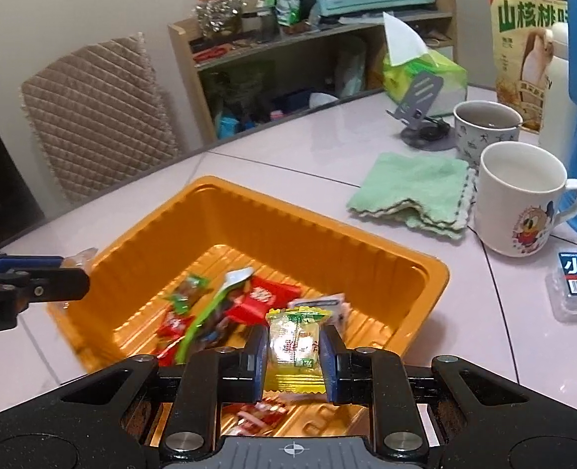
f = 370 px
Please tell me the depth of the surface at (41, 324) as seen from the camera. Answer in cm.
36.6 cm
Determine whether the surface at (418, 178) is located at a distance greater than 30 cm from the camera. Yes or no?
Yes
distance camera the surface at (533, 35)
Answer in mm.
377 mm
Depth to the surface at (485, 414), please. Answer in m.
0.059 m
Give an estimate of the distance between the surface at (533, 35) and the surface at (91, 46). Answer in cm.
109.2 cm
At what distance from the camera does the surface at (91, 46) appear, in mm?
893 mm
